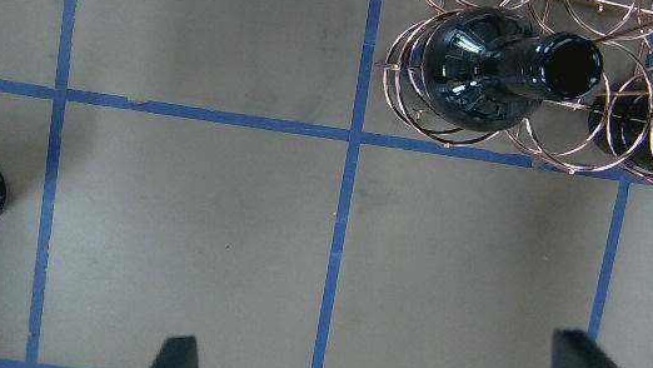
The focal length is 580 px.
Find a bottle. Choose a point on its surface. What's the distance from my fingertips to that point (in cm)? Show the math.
Where the fingertips would meet: at (370, 341), depth ≈ 16.0 cm
Bottle: at (482, 68), depth ≈ 30.9 cm
Ahead = object depth − fingertip depth = 30.9 − 16.0 = 14.9 cm
Right of the fingertips ≈ 7.0 cm
Down from the fingertips ≈ -9.1 cm
Total distance = √(ahead² + right² + down²) = √(14.9² + 7.0² + (-9.1)²) = 18.8 cm
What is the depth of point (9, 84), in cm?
47.2
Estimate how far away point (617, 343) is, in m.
0.514
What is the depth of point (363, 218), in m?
0.494
